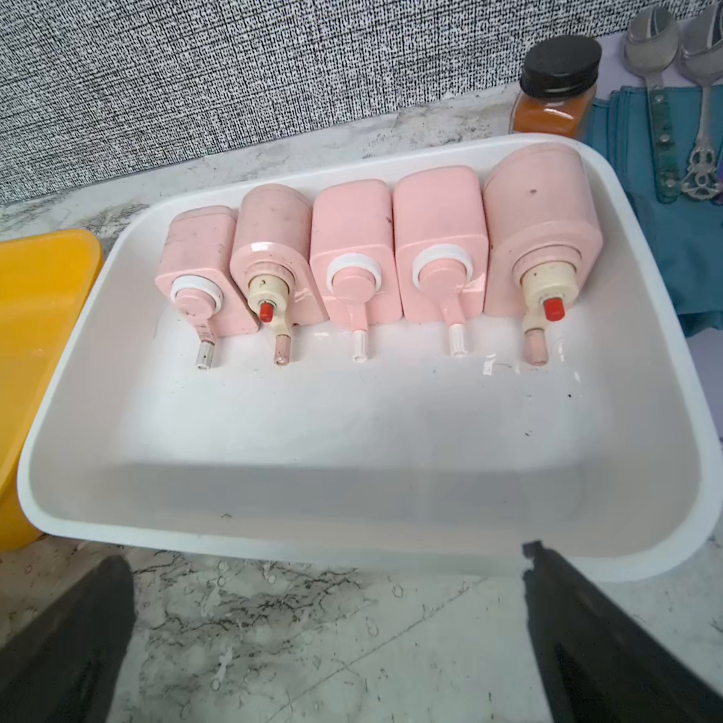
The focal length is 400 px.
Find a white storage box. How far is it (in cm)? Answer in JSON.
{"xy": [420, 458], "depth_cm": 25.6}
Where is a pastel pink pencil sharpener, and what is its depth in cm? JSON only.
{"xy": [194, 282], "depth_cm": 28.3}
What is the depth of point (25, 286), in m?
0.413
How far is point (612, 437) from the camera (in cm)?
22.7
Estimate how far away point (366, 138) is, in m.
0.446
